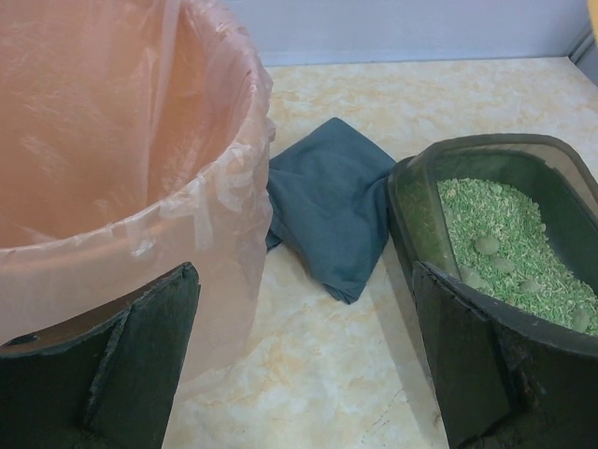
Which is closer: the spot at 181,237, the spot at 213,322? Tell me briefly.
Closer: the spot at 181,237
Could you figure out which of the spot at 192,368 and the spot at 323,349 is farther away? Tell me briefly.
I'd go with the spot at 323,349.
Any idea how far the spot at 91,339 is from the spot at 213,322 (m)? Tell me briefly.
Somewhere around 0.156 meters.
